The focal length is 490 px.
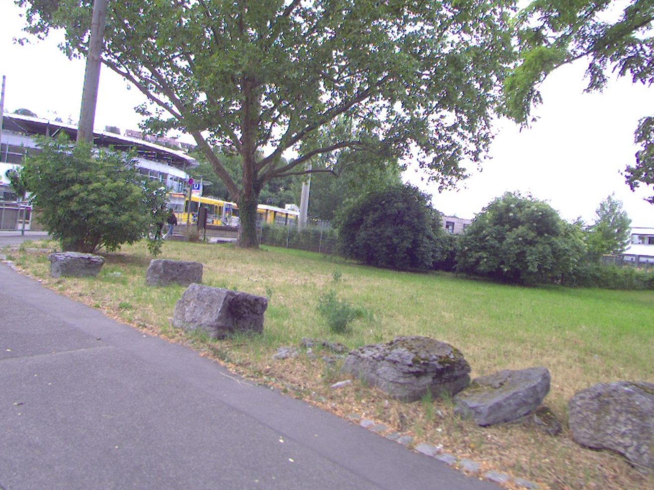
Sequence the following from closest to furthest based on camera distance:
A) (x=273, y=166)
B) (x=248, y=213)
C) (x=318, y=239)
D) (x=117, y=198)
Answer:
1. (x=117, y=198)
2. (x=248, y=213)
3. (x=273, y=166)
4. (x=318, y=239)

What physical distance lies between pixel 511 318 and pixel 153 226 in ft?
28.2

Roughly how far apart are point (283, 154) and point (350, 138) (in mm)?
3020

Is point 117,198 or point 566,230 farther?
point 566,230

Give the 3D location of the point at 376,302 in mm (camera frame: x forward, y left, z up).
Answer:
(9641, -977, -1102)

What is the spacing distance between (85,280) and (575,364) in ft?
25.3

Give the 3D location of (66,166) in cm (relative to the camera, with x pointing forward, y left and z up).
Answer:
(1144, 591, 173)

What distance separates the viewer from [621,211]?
187ft

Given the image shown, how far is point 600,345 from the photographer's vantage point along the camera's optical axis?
7.49 meters

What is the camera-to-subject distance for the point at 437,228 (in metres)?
23.6

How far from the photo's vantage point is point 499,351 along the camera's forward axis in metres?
6.57

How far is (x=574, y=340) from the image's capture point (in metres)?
7.81

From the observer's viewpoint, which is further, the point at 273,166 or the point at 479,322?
the point at 273,166

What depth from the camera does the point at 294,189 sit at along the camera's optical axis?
42499 mm

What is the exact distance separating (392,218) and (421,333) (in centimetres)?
1589

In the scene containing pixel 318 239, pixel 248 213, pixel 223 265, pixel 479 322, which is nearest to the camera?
pixel 479 322

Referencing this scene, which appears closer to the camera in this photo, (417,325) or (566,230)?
(417,325)

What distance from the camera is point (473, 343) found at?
697cm

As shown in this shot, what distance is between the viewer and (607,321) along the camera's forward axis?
10.5 m

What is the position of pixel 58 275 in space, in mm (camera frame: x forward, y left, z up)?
(8487, 4515, -491)

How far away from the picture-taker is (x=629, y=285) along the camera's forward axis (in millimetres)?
27872

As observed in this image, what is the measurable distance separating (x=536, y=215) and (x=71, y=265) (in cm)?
1707

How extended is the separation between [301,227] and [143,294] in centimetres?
2451
